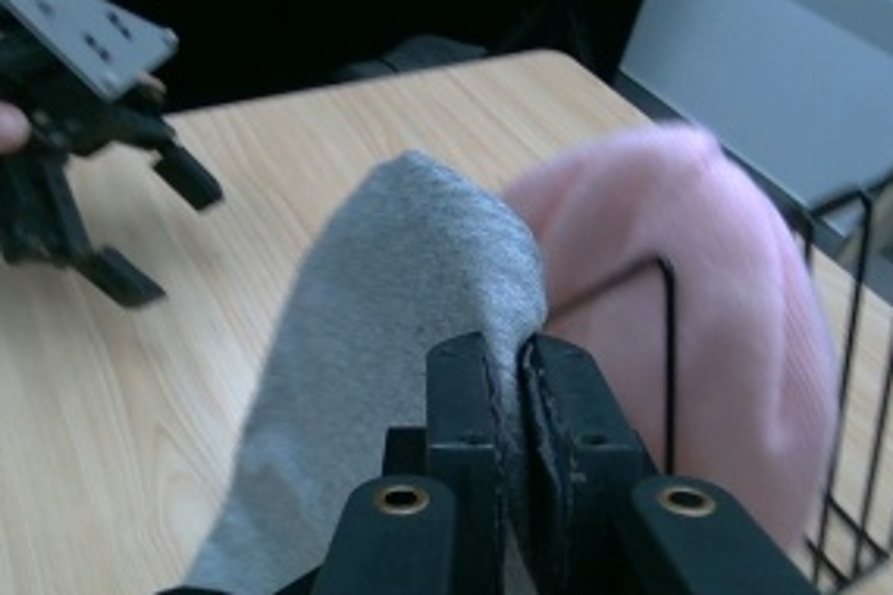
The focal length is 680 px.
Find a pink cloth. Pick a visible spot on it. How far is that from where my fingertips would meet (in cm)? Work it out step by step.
Where the fingertips would meet: at (500, 386), depth ≈ 11.2 cm
Pink cloth: at (643, 195), depth ≈ 19.5 cm
Ahead = object depth - fingertip depth = 19.5 - 11.2 = 8.3 cm
Right of the fingertips ≈ 4.8 cm
Down from the fingertips ≈ -5.0 cm
Distance = sqrt(ahead^2 + right^2 + down^2) = sqrt(8.3^2 + 4.8^2 + (-5.0)^2) = 10.8 cm
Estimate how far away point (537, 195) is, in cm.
22.9
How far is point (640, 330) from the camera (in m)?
0.208
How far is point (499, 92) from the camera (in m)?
0.608
